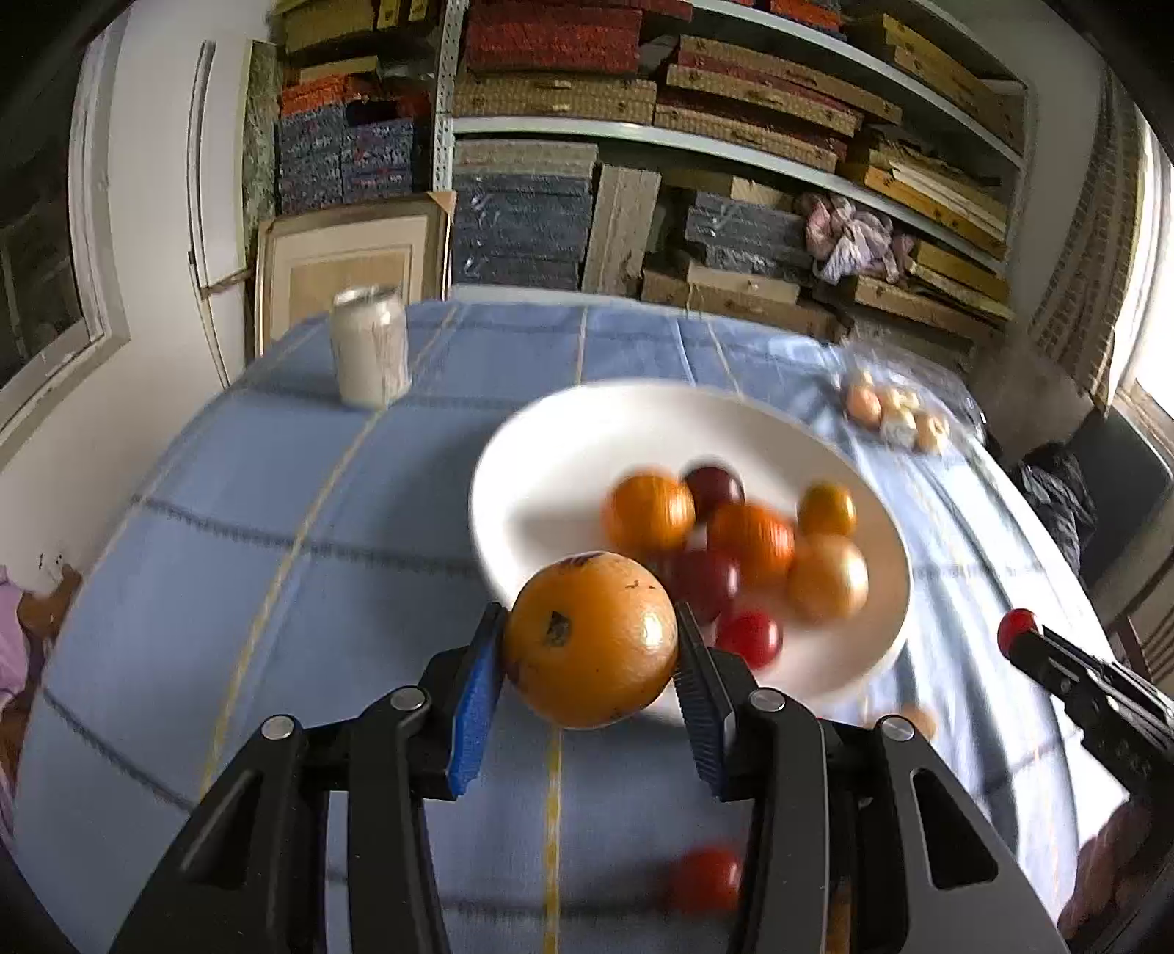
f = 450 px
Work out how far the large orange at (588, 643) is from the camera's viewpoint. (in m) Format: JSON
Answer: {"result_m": 0.092}
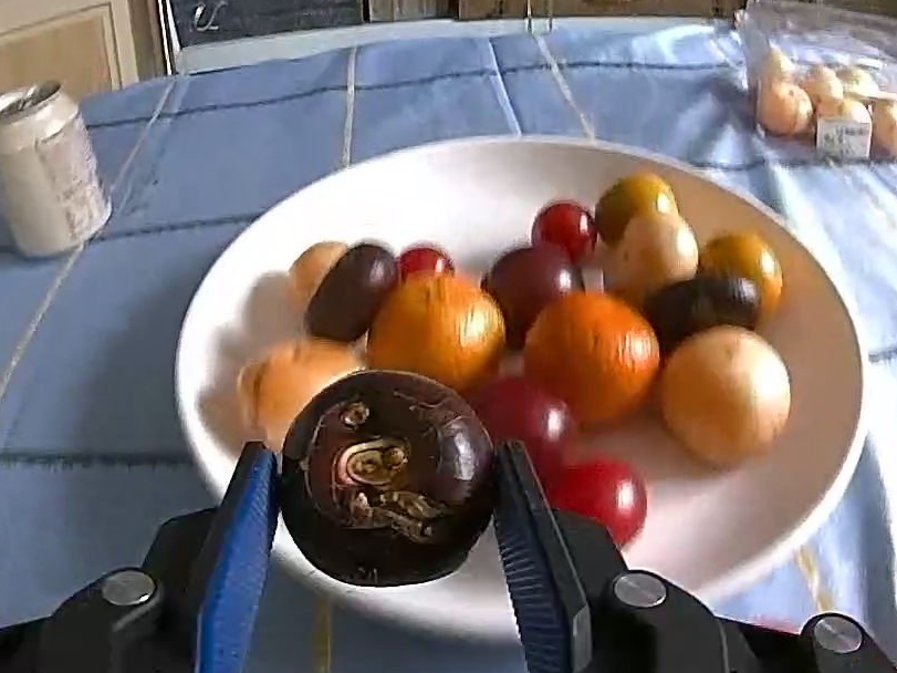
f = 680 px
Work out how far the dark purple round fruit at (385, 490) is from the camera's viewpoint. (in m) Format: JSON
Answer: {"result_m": 0.110}
